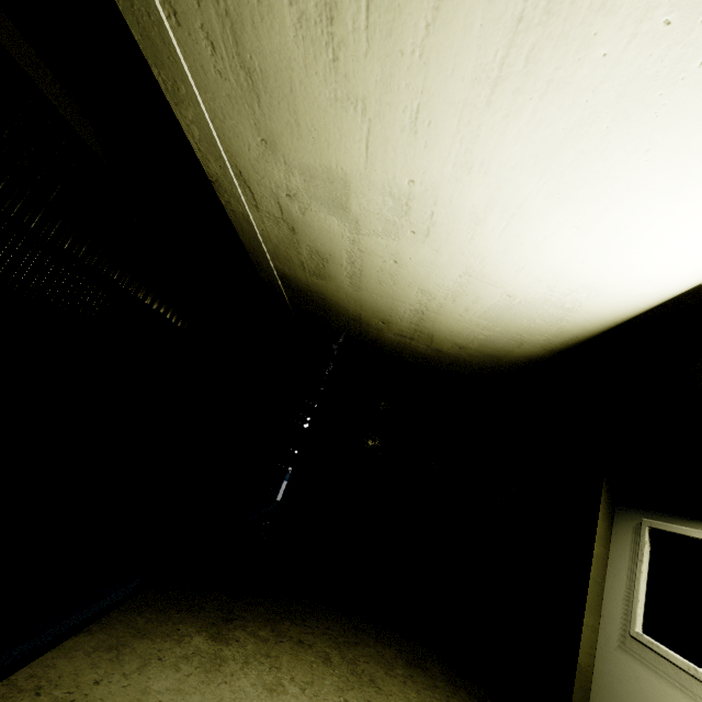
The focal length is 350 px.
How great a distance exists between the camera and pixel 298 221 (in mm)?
3111

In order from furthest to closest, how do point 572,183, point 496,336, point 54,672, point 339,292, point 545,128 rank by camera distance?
1. point 339,292
2. point 496,336
3. point 54,672
4. point 572,183
5. point 545,128

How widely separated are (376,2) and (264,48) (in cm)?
65

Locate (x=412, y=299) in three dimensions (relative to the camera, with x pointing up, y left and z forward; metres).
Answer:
(0.54, -0.66, 3.75)

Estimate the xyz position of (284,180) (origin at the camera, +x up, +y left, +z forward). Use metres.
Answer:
(1.30, 0.51, 2.67)

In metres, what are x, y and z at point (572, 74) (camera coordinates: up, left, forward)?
(1.14, -0.91, 1.44)

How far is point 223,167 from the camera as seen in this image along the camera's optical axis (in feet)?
9.07

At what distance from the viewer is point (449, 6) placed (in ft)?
4.51

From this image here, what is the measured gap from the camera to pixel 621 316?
2785 millimetres

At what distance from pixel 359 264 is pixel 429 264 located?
2.41 ft

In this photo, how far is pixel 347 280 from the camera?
3850mm

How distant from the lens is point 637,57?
1.32m

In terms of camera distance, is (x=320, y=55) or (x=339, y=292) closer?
(x=320, y=55)

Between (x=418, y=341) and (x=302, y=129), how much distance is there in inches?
125

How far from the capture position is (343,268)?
3623mm

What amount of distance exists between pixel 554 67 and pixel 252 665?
423cm

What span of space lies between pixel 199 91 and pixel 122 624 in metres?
3.84

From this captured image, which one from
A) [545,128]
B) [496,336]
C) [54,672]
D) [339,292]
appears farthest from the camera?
[339,292]

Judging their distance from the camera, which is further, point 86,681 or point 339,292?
point 339,292

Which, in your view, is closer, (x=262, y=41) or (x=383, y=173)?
(x=262, y=41)

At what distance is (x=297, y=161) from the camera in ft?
8.02

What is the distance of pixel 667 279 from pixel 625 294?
0.28 meters

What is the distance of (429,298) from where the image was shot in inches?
142
